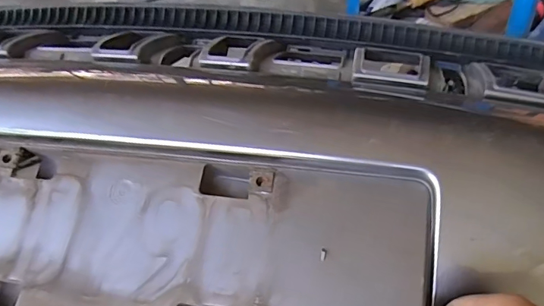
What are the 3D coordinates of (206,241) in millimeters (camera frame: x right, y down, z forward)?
(-50, 69, 360)

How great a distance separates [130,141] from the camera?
15.54 inches

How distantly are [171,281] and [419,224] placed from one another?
0.635 feet

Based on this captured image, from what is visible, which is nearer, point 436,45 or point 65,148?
point 65,148

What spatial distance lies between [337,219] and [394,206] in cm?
4.4

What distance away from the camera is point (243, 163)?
1.247 feet

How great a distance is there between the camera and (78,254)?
377 millimetres

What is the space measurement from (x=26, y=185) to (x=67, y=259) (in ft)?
0.252

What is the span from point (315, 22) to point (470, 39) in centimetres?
16.4

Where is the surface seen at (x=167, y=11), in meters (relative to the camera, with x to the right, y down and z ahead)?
(-0.114, -0.156, 0.542)

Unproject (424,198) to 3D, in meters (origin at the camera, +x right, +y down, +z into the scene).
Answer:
(0.116, 0.035, 0.340)

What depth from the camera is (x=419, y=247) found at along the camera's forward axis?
0.327 meters

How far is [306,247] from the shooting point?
34.0 centimetres

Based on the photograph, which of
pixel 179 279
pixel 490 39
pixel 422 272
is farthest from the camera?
pixel 490 39

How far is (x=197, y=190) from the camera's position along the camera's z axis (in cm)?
37.2

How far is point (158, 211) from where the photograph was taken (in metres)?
0.376

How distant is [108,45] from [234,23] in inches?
5.18

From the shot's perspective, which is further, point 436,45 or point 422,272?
point 436,45

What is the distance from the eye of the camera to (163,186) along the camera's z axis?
0.382m

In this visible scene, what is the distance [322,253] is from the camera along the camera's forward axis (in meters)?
0.336

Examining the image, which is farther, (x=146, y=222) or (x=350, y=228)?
(x=146, y=222)

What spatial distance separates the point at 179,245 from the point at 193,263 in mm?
19

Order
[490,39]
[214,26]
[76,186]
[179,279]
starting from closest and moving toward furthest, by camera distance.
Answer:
[179,279] → [76,186] → [490,39] → [214,26]
